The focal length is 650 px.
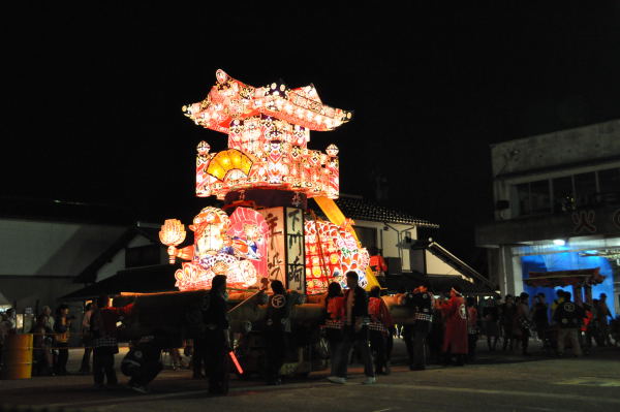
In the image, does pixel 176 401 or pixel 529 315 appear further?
pixel 529 315

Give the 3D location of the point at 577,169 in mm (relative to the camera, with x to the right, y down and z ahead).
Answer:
(11780, -1595, 28781)

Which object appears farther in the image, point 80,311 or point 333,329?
point 80,311

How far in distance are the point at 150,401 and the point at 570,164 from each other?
24291mm

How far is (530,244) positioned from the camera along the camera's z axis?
97.2 feet

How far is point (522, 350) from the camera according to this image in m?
20.4

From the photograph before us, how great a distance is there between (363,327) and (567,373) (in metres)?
4.30

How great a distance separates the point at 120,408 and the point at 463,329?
910 cm

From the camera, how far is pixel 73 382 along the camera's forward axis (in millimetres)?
13445

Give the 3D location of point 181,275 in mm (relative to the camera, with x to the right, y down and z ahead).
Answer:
(-2937, 1580, 14898)

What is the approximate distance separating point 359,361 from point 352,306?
21.6 feet

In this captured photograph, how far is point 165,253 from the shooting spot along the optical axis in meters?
32.8

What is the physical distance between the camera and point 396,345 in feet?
90.9

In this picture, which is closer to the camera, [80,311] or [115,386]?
[115,386]

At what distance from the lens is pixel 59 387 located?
12.2 m

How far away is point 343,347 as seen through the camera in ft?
37.9

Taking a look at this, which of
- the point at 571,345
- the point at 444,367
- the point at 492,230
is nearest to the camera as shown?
the point at 444,367

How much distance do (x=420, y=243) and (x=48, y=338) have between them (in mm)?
24212

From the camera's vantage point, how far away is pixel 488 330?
2219 cm

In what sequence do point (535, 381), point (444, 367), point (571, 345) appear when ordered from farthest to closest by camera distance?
point (571, 345), point (444, 367), point (535, 381)

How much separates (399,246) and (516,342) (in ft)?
53.6

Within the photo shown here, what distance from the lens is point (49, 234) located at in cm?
3488

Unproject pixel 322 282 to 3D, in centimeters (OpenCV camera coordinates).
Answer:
(33, 194, 1655)
